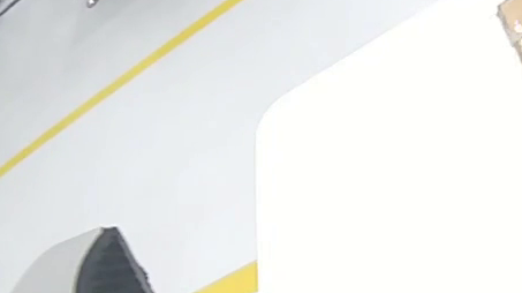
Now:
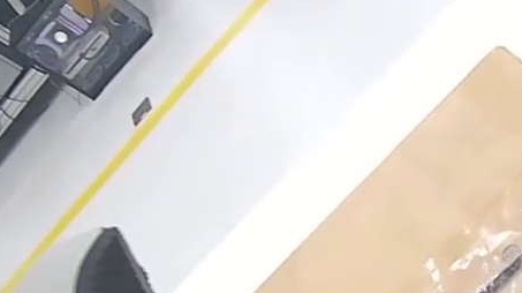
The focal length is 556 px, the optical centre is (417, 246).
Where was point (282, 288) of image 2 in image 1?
out of view
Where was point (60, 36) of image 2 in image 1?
out of view
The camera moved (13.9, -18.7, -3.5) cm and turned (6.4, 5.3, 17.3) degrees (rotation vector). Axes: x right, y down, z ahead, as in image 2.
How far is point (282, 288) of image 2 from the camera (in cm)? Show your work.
Same point in image 1: out of view, so can't triangulate
Estimated depth ≈ 30.9 cm
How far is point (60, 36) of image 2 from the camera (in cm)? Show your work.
Same point in image 1: out of view, so can't triangulate
Estimated depth ≈ 232.6 cm
